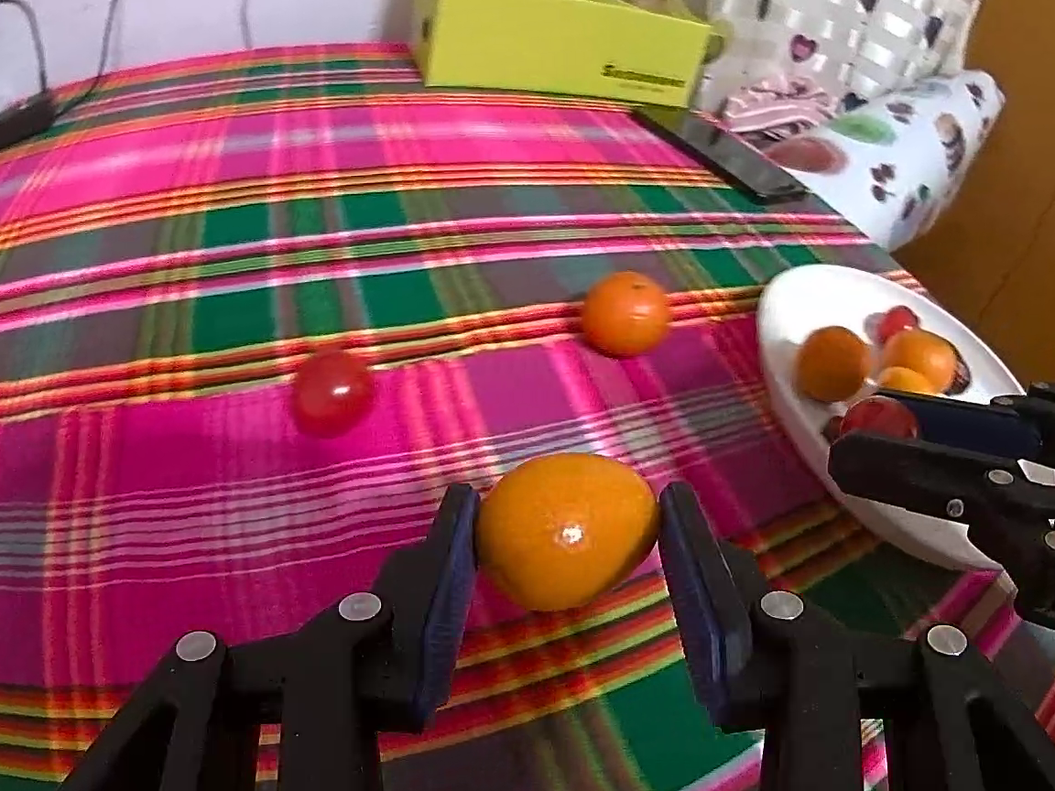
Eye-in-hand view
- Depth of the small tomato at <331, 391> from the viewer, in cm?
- 17.0 cm
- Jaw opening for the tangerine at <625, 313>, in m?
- 0.038 m
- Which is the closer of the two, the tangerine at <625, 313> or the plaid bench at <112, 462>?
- the plaid bench
